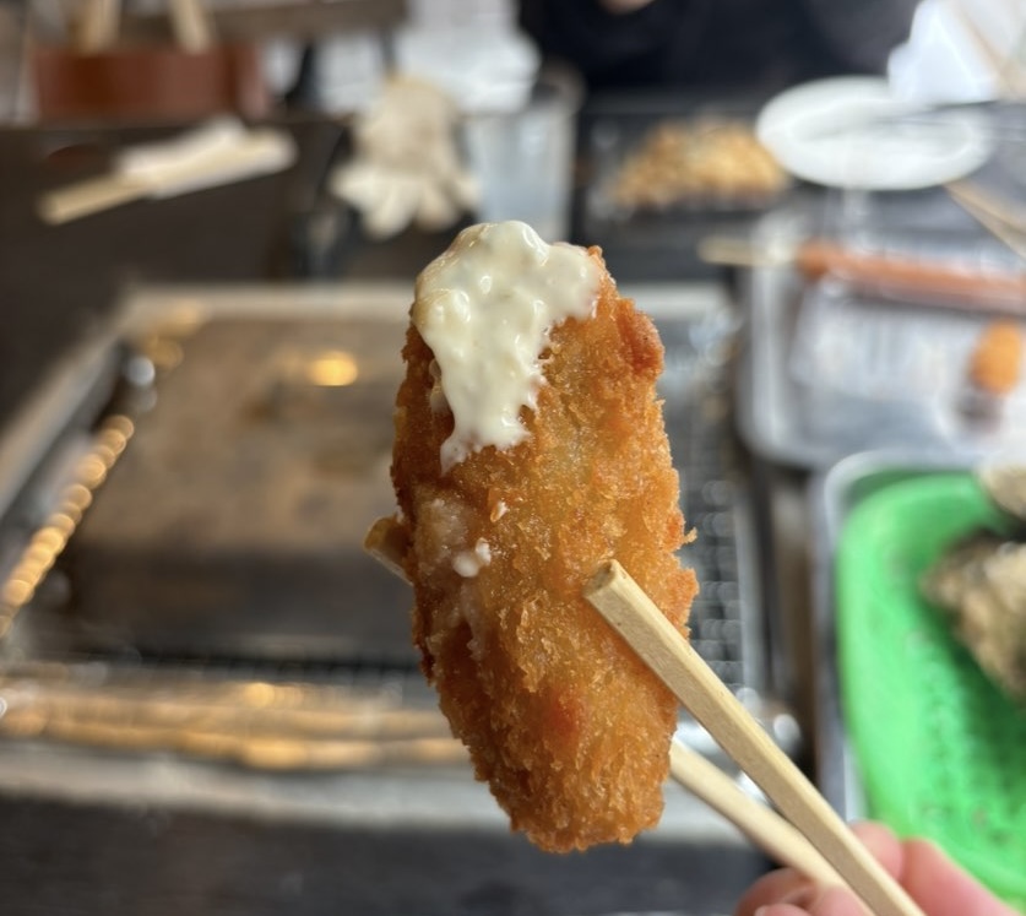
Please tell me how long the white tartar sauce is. 30 mm.
